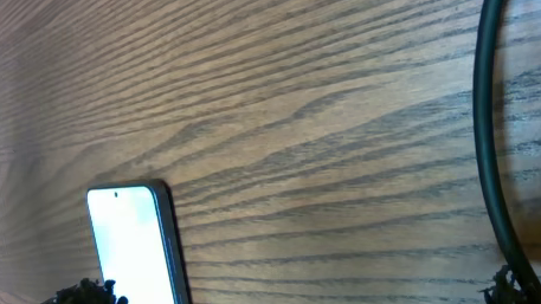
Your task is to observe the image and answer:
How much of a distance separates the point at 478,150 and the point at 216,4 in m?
0.120

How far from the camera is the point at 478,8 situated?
103mm

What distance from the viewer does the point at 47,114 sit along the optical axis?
0.911 feet

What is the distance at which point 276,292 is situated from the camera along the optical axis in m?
0.166

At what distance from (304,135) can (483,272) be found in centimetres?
7.6

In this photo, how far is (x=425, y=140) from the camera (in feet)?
0.384

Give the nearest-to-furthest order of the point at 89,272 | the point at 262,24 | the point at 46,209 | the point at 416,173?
the point at 416,173
the point at 262,24
the point at 89,272
the point at 46,209

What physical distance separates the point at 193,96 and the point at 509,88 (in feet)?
0.425

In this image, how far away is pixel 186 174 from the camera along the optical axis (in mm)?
192

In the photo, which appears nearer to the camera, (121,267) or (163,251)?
(163,251)

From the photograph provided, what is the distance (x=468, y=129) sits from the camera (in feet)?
0.357

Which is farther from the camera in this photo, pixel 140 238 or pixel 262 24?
pixel 140 238

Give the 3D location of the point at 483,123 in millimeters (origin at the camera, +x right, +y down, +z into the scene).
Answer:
(57, -8, 99)

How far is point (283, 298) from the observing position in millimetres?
164

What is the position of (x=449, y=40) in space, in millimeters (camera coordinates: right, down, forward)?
(52, -33, 109)

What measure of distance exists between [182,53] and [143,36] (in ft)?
0.102

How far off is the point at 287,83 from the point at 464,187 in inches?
2.89

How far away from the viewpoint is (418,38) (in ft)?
0.376

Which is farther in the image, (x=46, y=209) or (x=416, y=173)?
(x=46, y=209)

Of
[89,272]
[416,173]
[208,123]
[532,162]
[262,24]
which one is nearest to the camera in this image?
[532,162]

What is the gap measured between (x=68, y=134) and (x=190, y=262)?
0.426ft

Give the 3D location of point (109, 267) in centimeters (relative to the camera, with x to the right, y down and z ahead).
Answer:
(-9.6, 7.0, 23.7)

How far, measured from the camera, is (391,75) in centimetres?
12.1
